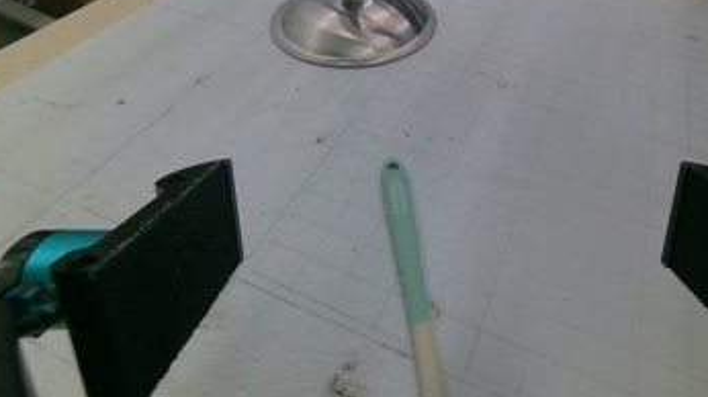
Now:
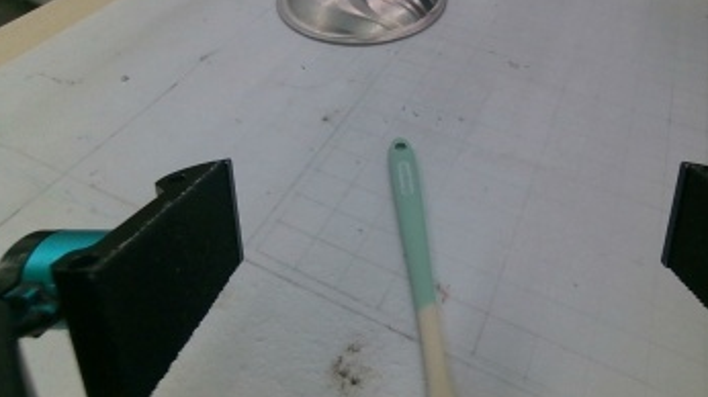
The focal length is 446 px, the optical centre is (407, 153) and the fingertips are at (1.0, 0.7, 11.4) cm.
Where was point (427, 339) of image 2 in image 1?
[422, 356]
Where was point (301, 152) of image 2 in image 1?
[296, 173]
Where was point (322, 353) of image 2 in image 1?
[318, 371]
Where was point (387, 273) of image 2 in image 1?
[382, 291]
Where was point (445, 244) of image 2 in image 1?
[437, 262]
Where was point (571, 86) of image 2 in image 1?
[558, 106]
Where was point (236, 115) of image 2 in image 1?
[231, 138]
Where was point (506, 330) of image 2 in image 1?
[499, 346]
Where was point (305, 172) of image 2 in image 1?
[300, 193]
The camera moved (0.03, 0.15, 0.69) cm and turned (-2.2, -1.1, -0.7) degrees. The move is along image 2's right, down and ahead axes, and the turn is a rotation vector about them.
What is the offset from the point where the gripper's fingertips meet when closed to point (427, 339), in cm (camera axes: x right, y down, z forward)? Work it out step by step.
Same point in image 1: (422, 356)
Lens distortion: small
Without the rotation = (422, 356) rotated by (2.2, 1.1, 0.7) degrees = (428, 336)
Shift in y = 336 − 339 = -3 px, too small to triangulate
Depth by eye ≈ 19.7 cm
Right of the camera = (x − centre x) × depth ÷ focal length = (427 − 407) × 19.7 ÷ 446 = 0.9 cm
Down from the camera = (y − centre y) × depth ÷ focal length = (339 − 153) × 19.7 ÷ 446 = 8.2 cm
From the fingertips = (right, down, depth) − fingertips = (0.9, 8.2, 19.7) − (1.0, 0.7, 11.4) = (-0.1, 7.5, 8.3) cm
Between the fingers? no
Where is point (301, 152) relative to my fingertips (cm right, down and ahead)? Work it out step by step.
Same point in image 1: (296, 173)
Lens distortion: small
Without the rotation = (296, 173) rotated by (2.2, 1.1, 0.7) degrees = (305, 155)
Shift in x = 305 − 301 = 4 px, too small to triangulate
Depth by eye ≈ 27.4 cm
Right of the camera = (x − centre x) × depth ÷ focal length = (301 − 407) × 27.4 ÷ 446 = -6.5 cm
Down from the camera = (y − centre y) × depth ÷ focal length = (152 − 153) × 27.4 ÷ 446 = -0.1 cm
From the fingertips = (right, down, depth) − fingertips = (-6.5, -0.1, 27.4) − (1.0, 0.7, 11.4) = (-7.5, -0.8, 16.0) cm
Between the fingers? no
